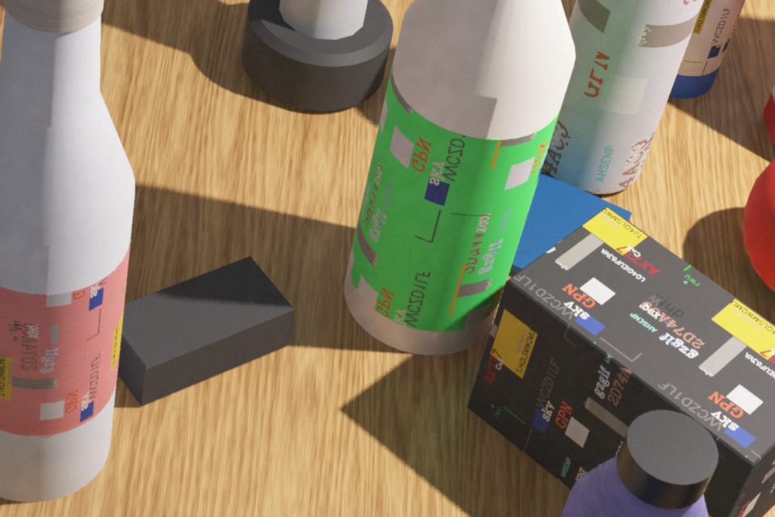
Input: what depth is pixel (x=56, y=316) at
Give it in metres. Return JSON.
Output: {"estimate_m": 0.62}
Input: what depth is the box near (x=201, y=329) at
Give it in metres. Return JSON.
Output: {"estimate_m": 0.73}
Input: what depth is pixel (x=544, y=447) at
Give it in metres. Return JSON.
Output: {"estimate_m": 0.73}
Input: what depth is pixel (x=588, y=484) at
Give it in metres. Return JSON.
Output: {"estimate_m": 0.61}
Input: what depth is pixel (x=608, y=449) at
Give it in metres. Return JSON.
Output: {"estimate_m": 0.71}
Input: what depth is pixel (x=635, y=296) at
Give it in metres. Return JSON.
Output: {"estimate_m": 0.71}
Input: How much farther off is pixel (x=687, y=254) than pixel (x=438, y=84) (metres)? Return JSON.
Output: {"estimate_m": 0.17}
